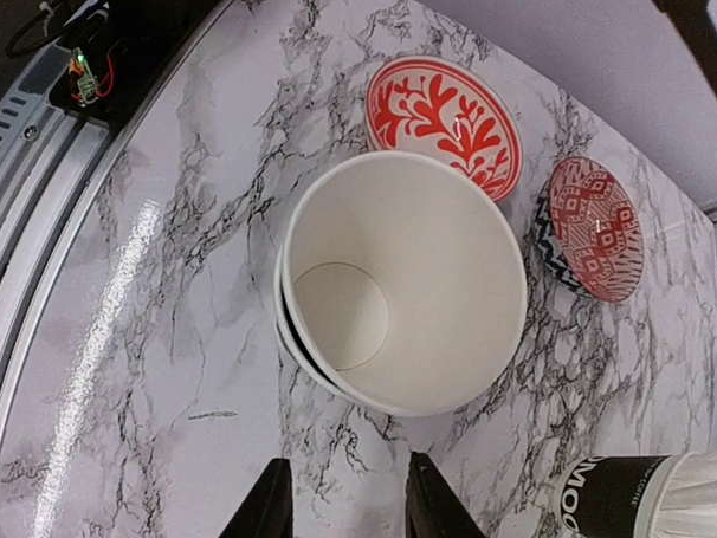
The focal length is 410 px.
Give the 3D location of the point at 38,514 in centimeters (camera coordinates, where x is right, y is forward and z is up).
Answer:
(-19.3, 16.2, -15.0)

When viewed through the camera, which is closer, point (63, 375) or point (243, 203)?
point (63, 375)

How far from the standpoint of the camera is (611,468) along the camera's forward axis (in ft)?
0.78

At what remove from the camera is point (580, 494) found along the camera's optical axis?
0.24 meters

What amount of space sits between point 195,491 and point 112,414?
0.07m

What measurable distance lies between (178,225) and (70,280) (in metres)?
0.08

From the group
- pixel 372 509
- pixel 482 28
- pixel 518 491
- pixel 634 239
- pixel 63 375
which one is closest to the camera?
pixel 63 375

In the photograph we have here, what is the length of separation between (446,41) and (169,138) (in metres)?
0.27

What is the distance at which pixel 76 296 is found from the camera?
204mm

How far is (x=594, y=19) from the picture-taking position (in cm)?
33.5

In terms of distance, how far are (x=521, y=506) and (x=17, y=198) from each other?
1.401 ft

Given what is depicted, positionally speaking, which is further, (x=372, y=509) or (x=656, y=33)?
(x=656, y=33)

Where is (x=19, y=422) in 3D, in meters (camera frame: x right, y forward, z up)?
(-0.202, 0.173, -0.093)

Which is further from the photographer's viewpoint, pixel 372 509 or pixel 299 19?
pixel 299 19

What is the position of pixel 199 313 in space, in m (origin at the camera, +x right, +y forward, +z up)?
(-0.093, 0.227, -0.026)

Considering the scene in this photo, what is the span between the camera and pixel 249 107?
0.27 metres

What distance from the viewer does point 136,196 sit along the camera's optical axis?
0.23 m

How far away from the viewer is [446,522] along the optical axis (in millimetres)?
64

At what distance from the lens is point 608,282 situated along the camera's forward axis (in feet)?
0.98

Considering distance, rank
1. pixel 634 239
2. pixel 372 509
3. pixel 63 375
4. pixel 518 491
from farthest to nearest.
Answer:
pixel 634 239
pixel 518 491
pixel 372 509
pixel 63 375

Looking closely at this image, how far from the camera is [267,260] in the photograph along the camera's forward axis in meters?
0.25

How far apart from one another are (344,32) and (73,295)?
295 mm

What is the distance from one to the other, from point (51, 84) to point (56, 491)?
283 millimetres
